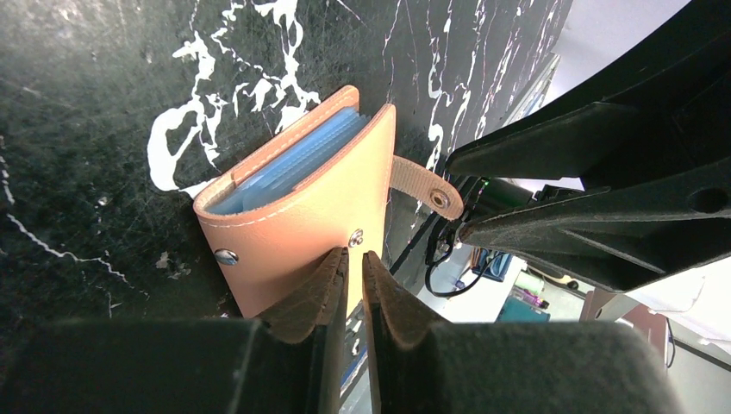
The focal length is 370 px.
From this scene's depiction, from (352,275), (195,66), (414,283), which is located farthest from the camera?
(414,283)

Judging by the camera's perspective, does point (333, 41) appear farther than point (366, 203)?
No

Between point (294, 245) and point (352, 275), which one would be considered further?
point (352, 275)

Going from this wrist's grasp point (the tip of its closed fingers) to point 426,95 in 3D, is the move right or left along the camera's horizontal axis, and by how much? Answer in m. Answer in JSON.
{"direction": "right", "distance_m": 0.038}

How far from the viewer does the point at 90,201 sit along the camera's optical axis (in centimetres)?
7.4

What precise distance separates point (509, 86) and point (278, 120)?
328mm

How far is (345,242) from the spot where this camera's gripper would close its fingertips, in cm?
1.0

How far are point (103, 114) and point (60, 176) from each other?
0.045 ft

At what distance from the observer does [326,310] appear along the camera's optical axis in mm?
87

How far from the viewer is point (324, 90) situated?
4.84 inches

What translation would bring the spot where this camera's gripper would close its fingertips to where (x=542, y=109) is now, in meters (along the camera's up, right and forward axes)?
(0.061, 0.081, 0.010)

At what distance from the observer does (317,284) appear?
104 millimetres

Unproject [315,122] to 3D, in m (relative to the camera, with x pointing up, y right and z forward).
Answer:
(0.029, -0.014, 0.122)

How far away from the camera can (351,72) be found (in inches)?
5.14

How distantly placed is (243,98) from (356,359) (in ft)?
0.994

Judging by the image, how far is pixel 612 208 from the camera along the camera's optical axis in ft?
0.432

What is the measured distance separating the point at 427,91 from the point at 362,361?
0.856 ft

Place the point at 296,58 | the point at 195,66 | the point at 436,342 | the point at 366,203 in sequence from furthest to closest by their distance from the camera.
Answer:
the point at 366,203 → the point at 296,58 → the point at 195,66 → the point at 436,342

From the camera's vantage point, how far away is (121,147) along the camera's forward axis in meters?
0.075

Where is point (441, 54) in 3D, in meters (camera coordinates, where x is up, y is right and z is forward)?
(0.080, 0.043, 0.190)

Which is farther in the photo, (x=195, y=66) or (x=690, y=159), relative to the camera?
(x=690, y=159)

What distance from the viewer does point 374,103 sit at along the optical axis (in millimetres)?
155

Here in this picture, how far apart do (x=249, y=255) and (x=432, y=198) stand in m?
0.090

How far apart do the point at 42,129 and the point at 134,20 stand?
2.5 cm

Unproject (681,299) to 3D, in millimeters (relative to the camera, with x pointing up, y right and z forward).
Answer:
(-82, 297, 339)

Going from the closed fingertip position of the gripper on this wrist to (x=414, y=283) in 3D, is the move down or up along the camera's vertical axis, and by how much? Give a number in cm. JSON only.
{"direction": "down", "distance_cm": 6.2}

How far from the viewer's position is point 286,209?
100 millimetres
